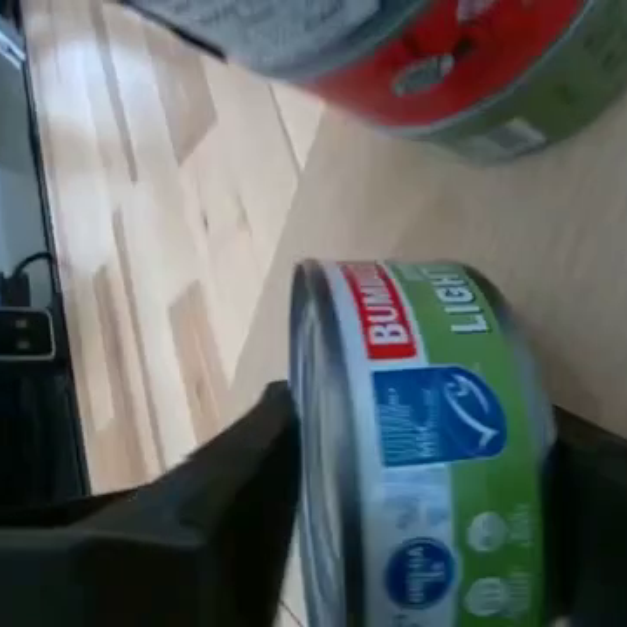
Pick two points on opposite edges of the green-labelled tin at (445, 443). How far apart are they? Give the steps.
Real span ≈ 3.9 cm
Edge pixels: (303, 443), (549, 443)
Span in pixels = 549 − 303 = 246 px
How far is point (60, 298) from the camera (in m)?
0.47
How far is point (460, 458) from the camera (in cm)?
7.8
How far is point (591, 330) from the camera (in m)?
0.13
